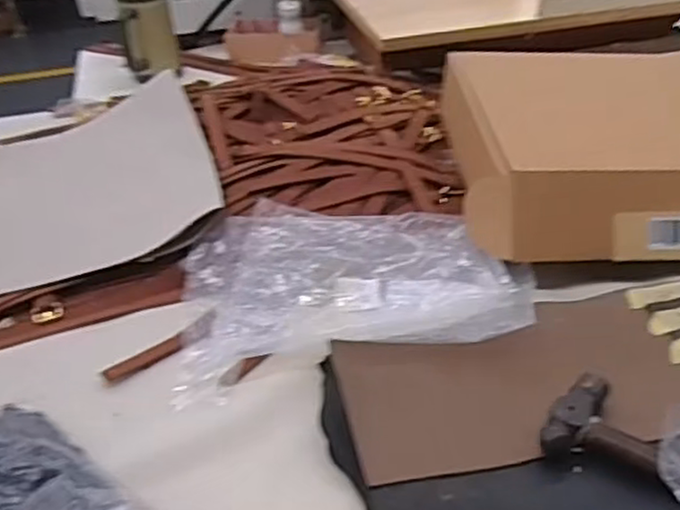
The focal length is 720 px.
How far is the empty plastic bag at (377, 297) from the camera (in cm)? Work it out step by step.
Edges: (181, 360), (534, 287)
Physical size ≈ 32.9 cm
Size in pixels = sqrt((534 - 181)^2 + (360 - 287)^2) = 360 px
Distance = focal length * physical size / size in pixels = 720 * 32.9 / 360 = 65.8 cm
